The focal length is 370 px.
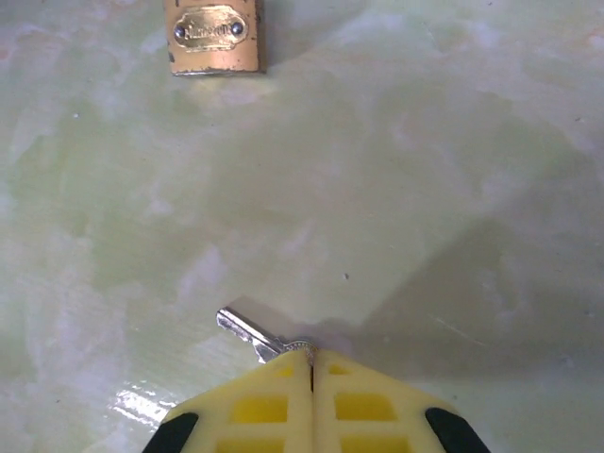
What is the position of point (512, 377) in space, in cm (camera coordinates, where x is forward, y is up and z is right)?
(9.2, -3.8, 5.2)

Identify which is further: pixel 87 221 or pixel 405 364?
pixel 87 221

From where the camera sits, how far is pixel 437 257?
0.10 meters

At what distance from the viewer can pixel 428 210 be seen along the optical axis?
10.3 centimetres

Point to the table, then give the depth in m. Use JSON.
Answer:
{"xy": [453, 188], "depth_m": 0.103}

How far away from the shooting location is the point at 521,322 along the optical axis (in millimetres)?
94

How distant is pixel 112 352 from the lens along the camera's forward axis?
108 mm

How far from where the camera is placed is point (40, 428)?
106 mm

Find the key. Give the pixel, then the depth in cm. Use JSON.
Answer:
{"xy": [250, 329], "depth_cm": 10.4}

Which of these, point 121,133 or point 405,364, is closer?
point 405,364

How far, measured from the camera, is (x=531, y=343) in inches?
3.64

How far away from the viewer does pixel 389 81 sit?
4.45 inches

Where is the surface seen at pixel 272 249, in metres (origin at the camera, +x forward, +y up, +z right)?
(0.107, -0.007, -0.009)

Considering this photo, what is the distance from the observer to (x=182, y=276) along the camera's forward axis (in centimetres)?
11.0

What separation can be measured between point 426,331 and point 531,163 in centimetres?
5.5

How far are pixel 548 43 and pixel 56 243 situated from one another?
0.541 feet

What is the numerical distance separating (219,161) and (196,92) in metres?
0.03

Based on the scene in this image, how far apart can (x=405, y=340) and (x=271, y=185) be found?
58mm
